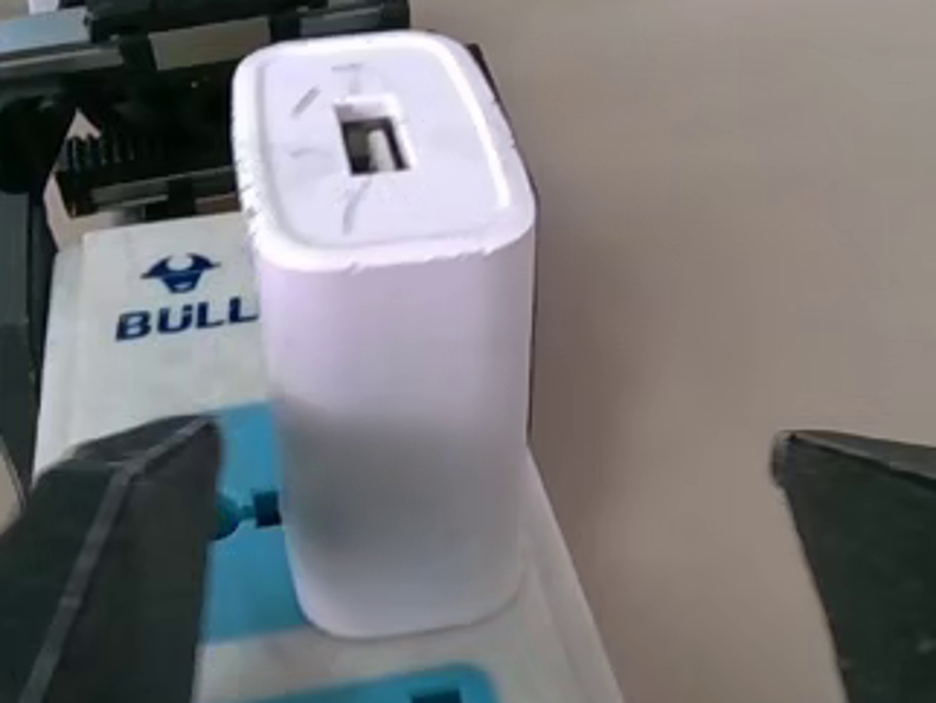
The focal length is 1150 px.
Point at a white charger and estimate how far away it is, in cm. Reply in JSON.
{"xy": [382, 178], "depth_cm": 11.5}
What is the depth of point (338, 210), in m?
0.110
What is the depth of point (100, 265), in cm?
17.4
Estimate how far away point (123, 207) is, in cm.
19.9
